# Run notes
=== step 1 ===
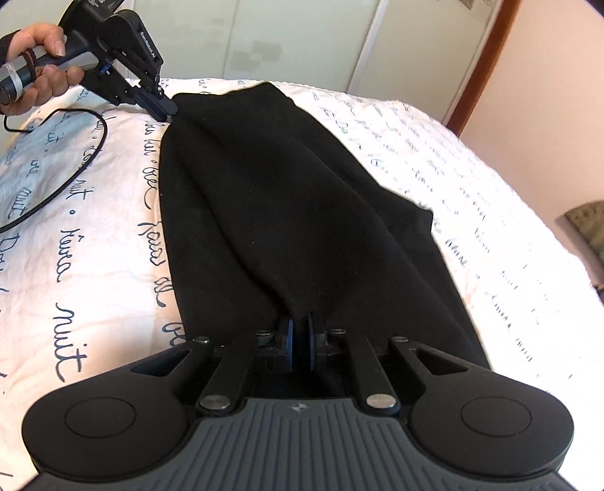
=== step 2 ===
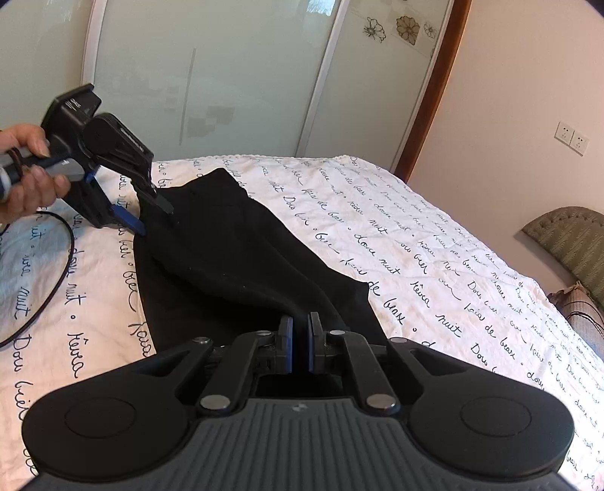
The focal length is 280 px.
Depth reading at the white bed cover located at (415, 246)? Maybe 17.8 inches.
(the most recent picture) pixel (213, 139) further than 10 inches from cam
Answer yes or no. Yes
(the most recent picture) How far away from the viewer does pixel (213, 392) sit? Close to 2.3 inches.
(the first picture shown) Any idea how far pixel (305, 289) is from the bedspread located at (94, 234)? Somewhere around 5.6 inches.
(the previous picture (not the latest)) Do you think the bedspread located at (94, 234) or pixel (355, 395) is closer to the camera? That would be pixel (355, 395).
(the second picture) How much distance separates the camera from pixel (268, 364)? Close to 3.6 inches.
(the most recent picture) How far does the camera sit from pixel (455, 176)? 50.1 inches from the camera.
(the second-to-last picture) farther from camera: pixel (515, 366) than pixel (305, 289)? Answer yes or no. Yes
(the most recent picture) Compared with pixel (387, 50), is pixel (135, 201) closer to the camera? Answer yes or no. Yes
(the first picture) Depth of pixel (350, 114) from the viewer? Somewhere near 16.9 inches.
